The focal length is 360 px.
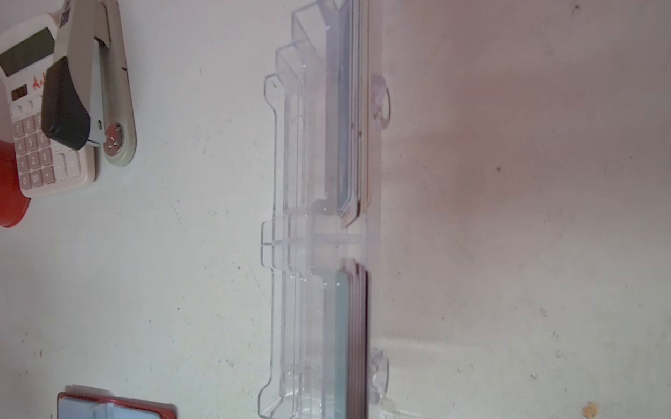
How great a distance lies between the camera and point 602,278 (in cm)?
17.0

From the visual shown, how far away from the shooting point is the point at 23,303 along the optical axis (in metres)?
0.402

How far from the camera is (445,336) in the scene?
200 mm

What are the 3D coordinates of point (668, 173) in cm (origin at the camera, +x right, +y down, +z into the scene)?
(15.4, -1.5, 16.5)

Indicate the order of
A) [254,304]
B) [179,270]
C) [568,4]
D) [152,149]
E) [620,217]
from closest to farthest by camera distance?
[620,217]
[568,4]
[254,304]
[179,270]
[152,149]

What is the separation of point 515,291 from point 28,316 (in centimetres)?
48.2

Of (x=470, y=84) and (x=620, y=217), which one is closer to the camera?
(x=620, y=217)

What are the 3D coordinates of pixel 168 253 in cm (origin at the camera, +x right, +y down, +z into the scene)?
(-14.1, 3.6, 30.8)

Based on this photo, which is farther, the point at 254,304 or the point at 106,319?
the point at 106,319

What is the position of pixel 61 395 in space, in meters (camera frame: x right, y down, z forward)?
(-0.265, 0.169, 0.343)

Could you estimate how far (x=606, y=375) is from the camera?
16.5cm

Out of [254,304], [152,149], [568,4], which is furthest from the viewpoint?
[152,149]

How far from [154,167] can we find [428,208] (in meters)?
0.246

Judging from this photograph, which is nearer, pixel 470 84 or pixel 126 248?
pixel 470 84

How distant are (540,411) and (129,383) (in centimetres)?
32.3

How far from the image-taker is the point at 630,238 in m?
0.168

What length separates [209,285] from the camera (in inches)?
11.22

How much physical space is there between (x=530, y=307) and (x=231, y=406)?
0.216 m

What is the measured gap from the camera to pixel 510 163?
195mm

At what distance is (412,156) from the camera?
221 mm

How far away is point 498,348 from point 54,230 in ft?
1.427

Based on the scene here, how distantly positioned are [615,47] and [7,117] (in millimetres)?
596

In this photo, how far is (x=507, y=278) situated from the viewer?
0.620 feet
